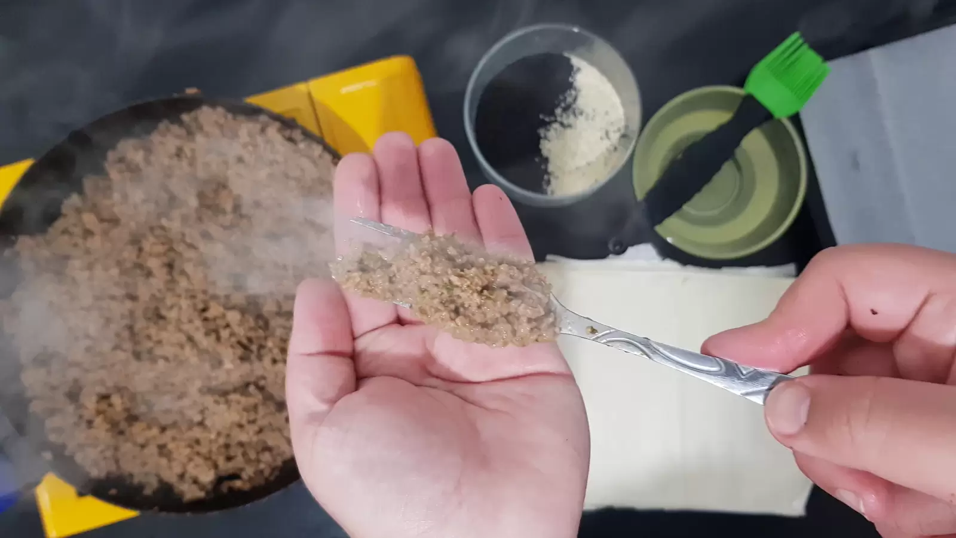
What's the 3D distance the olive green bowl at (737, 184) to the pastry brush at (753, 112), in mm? Somewhere around 48mm.
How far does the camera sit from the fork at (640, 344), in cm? Close to 34.7cm.
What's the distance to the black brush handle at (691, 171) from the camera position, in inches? Depth: 18.9in.
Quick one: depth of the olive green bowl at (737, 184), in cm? Its depth is about 50.3cm.
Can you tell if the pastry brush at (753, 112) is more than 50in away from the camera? Nope
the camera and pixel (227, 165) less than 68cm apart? Yep
